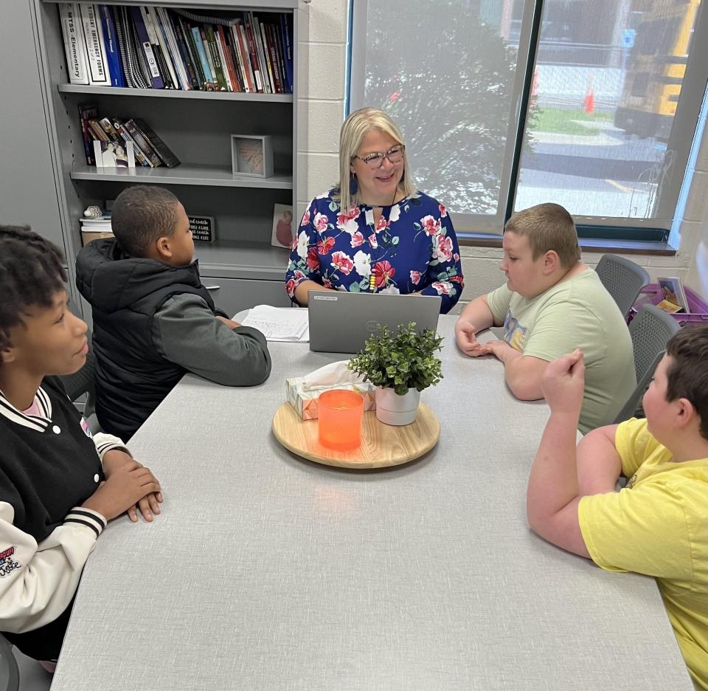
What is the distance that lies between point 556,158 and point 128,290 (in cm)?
247

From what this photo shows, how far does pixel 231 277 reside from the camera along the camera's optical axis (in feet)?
9.27

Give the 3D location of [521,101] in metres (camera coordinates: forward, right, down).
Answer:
(2.93, 0.83, -1.21)

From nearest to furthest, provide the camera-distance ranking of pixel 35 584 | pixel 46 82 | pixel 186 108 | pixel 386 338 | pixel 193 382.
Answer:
pixel 35 584, pixel 386 338, pixel 193 382, pixel 46 82, pixel 186 108

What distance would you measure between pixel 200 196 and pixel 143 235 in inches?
69.3

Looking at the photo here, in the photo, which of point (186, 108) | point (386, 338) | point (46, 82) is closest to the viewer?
point (386, 338)

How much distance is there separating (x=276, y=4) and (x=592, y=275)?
168 centimetres

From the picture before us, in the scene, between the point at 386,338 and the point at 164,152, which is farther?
the point at 164,152

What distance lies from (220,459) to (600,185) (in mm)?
2742

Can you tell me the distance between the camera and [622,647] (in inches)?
32.0

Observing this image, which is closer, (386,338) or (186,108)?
(386,338)

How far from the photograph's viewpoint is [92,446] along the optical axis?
114 cm

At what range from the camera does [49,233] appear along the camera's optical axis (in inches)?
108

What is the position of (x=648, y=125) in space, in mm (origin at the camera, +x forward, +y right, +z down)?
(3016, 1504, -1124)

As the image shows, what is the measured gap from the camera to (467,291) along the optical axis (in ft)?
10.4

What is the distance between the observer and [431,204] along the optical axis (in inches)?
85.0

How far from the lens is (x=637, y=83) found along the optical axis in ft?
9.62

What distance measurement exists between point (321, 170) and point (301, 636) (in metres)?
2.48

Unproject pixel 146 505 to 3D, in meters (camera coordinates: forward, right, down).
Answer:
(1.02, -0.36, 0.28)

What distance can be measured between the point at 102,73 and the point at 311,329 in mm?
1819

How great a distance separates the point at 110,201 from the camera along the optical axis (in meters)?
3.02

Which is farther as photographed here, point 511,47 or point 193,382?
point 511,47

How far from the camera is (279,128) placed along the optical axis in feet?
9.78
